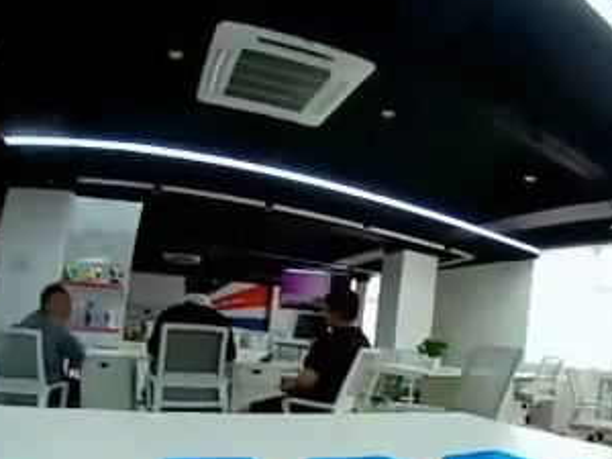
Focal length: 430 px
Roughly how far is the spot at [211, 239] from the spot at [196, 349] in the actual scene?
=> ~330cm
Between the spot at [541, 43] and the spot at [237, 402], which is further from where the shot was taken?
=> The spot at [237, 402], I'd say.
From the viewpoint of this shot, is the spot at [211, 239] under 400cm away? (yes/no)
=> No
Tell me the distance from the viewpoint to the spot at [196, 349].
=> Around 253cm.
Compute the depth of the spot at [402, 235] in camera coordinates.
=> The spot at [402, 235] sits about 501cm away.
What distance is the spot at [566, 31] from the camera at?
=> 185cm or so.
distance camera the spot at [282, 431]
=> Roughly 91cm.
Judging from the image, how far is the spot at [237, 402] from the spot at [566, 31]?
=> About 305cm apart.
